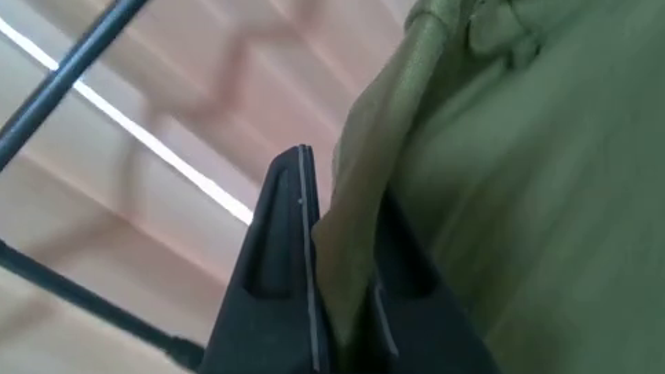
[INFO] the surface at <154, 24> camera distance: 546 millimetres.
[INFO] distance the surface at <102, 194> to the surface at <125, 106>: 146 millimetres.
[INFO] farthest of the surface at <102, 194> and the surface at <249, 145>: The surface at <249, 145>.
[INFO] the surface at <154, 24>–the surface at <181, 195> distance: 229 millimetres.
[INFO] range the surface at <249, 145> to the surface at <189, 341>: 306 millimetres.
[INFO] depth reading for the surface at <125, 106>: 512 millimetres.
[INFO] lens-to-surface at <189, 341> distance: 496 millimetres.
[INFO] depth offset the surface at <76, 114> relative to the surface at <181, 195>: -103 millimetres.
